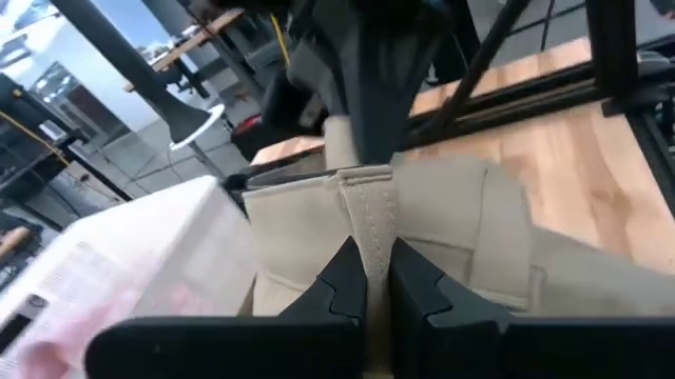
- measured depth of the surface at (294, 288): 12.1 cm.
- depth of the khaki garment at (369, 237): 9.0 cm.
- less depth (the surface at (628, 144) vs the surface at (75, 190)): The surface at (628, 144).
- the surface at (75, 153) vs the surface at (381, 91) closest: The surface at (381, 91).
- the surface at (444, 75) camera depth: 97.7 cm.
